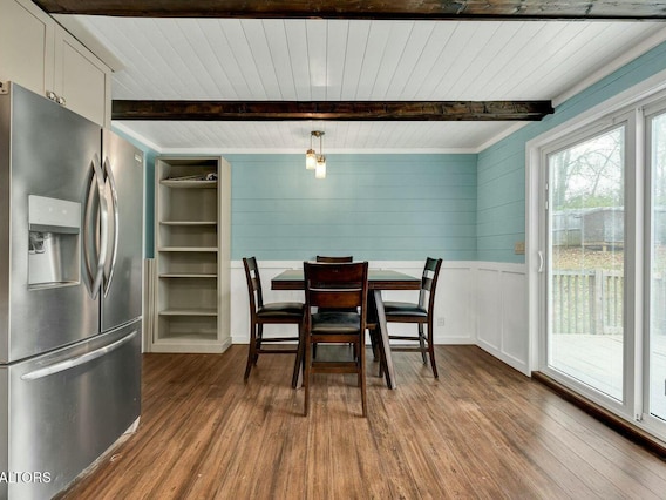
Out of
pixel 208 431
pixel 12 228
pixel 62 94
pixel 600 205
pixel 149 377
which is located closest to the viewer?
pixel 12 228

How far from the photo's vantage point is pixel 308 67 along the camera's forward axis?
2.41m

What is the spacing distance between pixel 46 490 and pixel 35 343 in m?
0.61

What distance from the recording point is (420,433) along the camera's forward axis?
2183mm

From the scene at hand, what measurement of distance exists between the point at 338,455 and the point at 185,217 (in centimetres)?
325

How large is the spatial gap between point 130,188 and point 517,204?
130 inches

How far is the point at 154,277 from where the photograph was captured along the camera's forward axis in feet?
12.7

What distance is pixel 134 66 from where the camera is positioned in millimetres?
2331

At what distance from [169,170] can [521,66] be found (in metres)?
3.64

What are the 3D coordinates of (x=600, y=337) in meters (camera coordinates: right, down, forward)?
(1.92, 0.63, 2.60)

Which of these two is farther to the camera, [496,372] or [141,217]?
[496,372]

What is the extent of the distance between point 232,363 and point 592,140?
3616mm

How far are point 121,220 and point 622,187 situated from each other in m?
3.10

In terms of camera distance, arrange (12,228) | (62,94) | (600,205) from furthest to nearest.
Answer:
(600,205), (62,94), (12,228)

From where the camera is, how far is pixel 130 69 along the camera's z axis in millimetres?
2381

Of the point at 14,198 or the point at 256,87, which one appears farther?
the point at 256,87

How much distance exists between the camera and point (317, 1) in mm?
1587

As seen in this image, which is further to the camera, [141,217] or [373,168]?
[373,168]

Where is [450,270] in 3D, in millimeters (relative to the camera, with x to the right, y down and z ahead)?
(1429, 249, 4358)

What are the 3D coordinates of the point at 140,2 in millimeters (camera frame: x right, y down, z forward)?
(-870, -1110, 1555)

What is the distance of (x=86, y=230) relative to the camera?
1596 mm

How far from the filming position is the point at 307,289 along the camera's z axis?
2.38 metres

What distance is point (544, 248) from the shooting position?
124 inches
